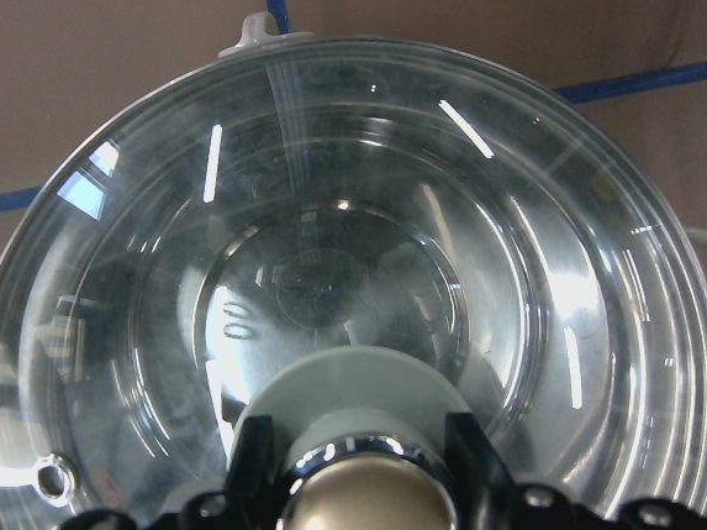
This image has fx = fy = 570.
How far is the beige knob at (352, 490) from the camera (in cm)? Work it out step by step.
Physical span ≈ 3.3 cm
Opposite edges: (299, 490), (442, 490)
Span in the image = 442 − 299 = 143 px
Depth = focal length × physical span / span in the image = 570 × 3.3 / 143 = 13.2 cm
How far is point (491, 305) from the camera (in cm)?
26.4
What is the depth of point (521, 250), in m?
0.243
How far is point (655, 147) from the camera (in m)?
0.313
